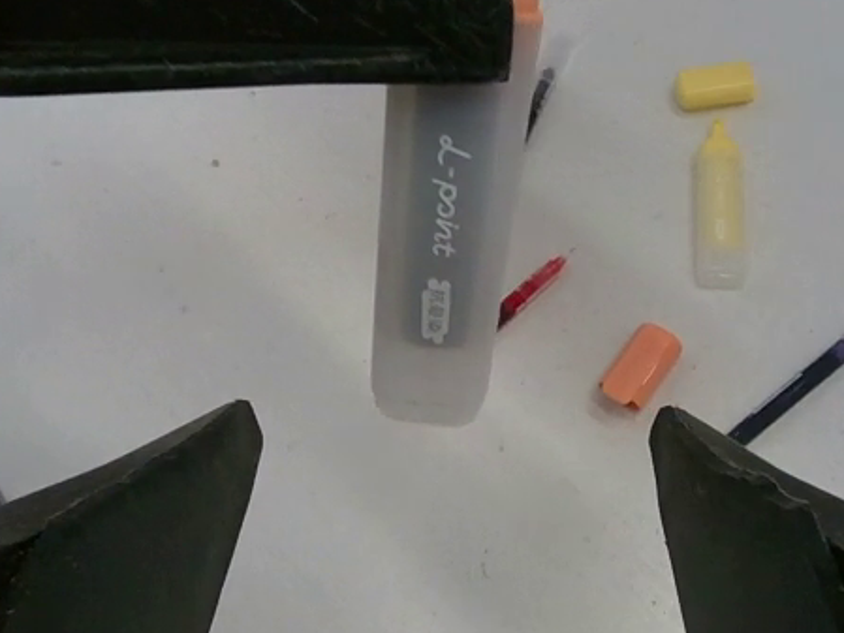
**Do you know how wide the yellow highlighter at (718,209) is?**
~0.9in

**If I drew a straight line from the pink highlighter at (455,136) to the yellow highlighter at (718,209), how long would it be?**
~11.4in

